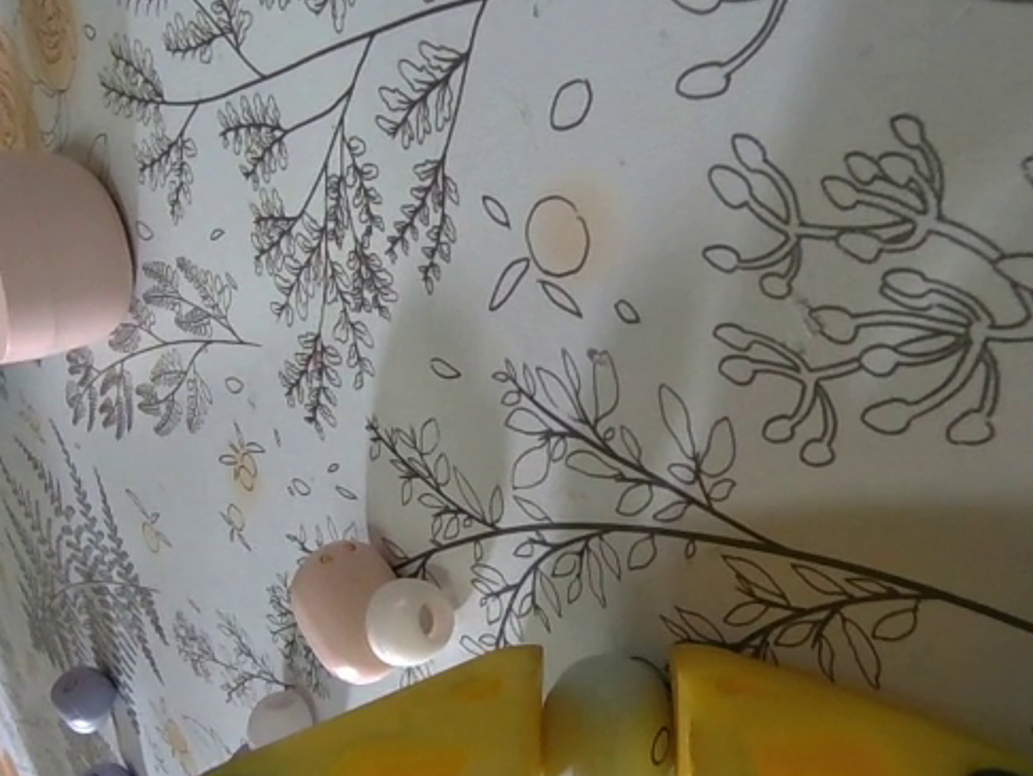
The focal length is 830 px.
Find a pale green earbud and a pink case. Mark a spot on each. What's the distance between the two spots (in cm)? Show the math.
Pale green earbud: pixel (606, 749), depth ≈ 8.9 cm
Pink case: pixel (9, 258), depth ≈ 14.4 cm
Offset across the image ≈ 12.0 cm
Depth offset = 14.4 − 8.9 = 5.5 cm
Straight-line distance = √(offset across the image² + depth offset²) = √(12.0² + 5.5²) = 13.2 cm
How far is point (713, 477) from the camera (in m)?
0.084
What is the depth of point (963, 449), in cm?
6.7
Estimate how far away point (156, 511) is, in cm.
19.2
